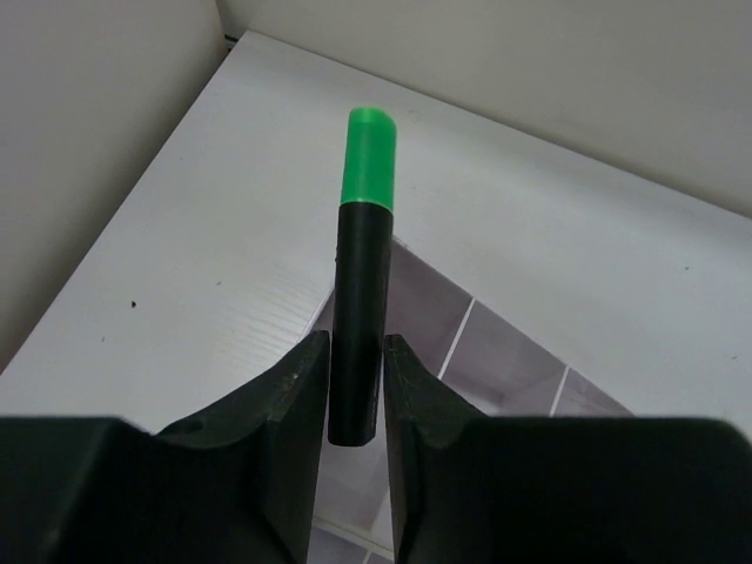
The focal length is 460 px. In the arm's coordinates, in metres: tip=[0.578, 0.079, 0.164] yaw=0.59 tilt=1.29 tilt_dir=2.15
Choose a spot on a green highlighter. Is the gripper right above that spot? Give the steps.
Green highlighter: pixel (364, 235)
Spot straight below the gripper: (354, 341)
Error right in the image ≈ 0.001 m
Error up in the image ≈ 0.026 m
Image right, in the arm's axes = (cos(yaw), sin(yaw)) = (cos(0.59), sin(0.59)) = (0.831, 0.556)
Image up, in the arm's axes = (-sin(yaw), cos(yaw)) = (-0.556, 0.831)
Move = error right × image right + error up × image up = 0.001 × (0.831, 0.556) + 0.026 × (-0.556, 0.831) = (-0.014, 0.022) m
New position = tip + move = (0.578, 0.079) + (-0.014, 0.022) = (0.564, 0.101) m
Distance to move = √((-0.014)² + 0.022²) = 0.026 m
Lined up (within 0.02 m)? 0.026 ≥ 0.02, so no
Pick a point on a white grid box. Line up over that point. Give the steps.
White grid box: pixel (505, 353)
Spot straight below the gripper: (354, 341)
Error right in the image ≈ 0.072 m
Error up in the image ≈ 0.013 m, after correcting for the viewing angle (in raw pixels, the point is below the landing spot)
Image right, in the arm's axes = (cos(yaw), sin(yaw)) = (cos(0.59), sin(0.59)) = (0.831, 0.556)
Image up, in the arm's axes = (-sin(yaw), cos(yaw)) = (-0.556, 0.831)
Move = error right × image right + error up × image up = 0.072 × (0.831, 0.556) + 0.013 × (-0.556, 0.831) = (0.053, 0.051) m
New position = tip + move = (0.578, 0.079) + (0.053, 0.051) = (0.631, 0.130) m
Distance to move = √(0.053² + 0.051²) = 0.074 m
Lined up already (within 0.02 m)? 0.074 ≥ 0.02, so no
